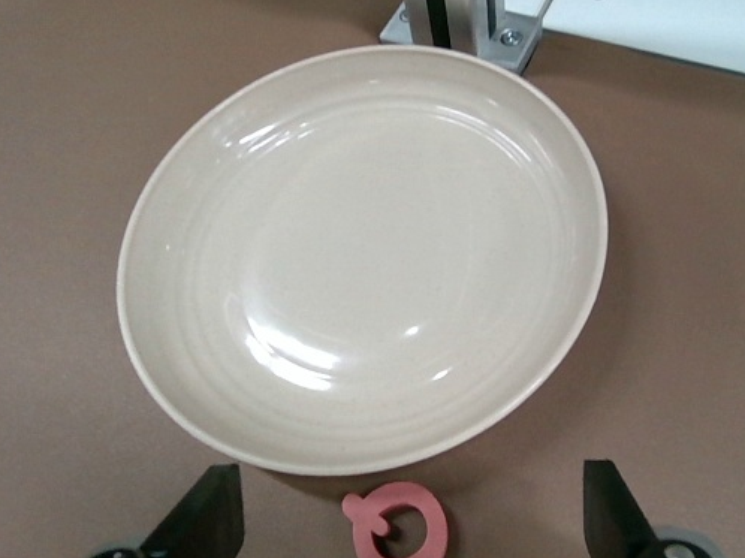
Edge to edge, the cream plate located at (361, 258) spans 19.2 centimetres.
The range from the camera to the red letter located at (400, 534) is 20.0 centimetres.
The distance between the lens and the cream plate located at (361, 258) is 25.2 centimetres.
